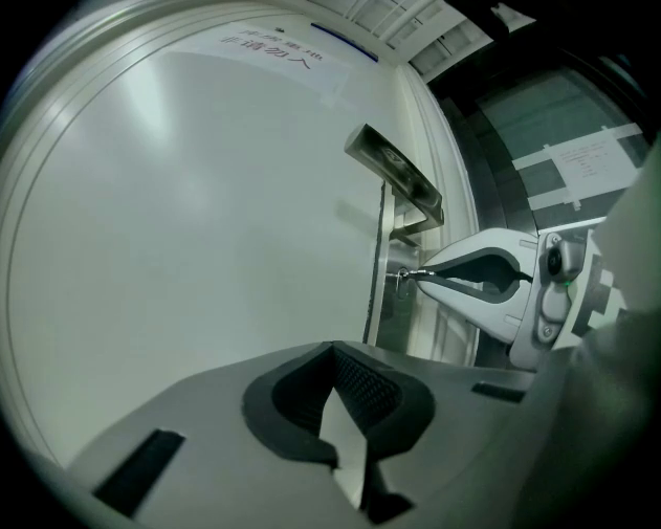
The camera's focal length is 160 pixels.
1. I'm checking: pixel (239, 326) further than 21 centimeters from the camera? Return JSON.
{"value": false}
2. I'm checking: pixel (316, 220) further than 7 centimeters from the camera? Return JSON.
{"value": true}
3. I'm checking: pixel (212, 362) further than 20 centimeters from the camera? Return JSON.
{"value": false}
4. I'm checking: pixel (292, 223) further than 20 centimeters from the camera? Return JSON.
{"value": false}
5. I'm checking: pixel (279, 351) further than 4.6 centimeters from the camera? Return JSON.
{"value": true}
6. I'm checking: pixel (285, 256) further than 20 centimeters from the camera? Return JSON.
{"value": false}
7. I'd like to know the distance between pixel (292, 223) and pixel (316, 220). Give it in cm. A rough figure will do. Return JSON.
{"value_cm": 2}
